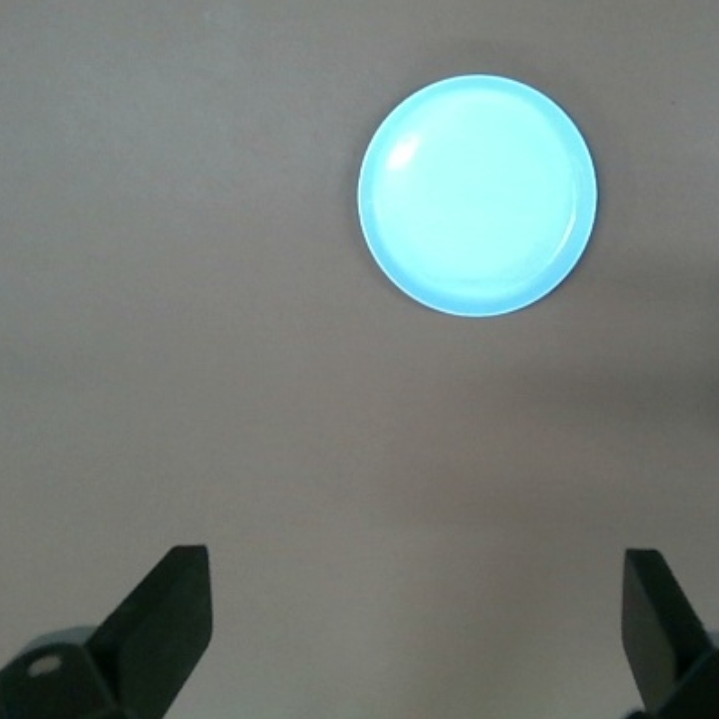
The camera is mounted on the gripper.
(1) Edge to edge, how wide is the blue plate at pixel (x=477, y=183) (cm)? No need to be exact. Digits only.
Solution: 18
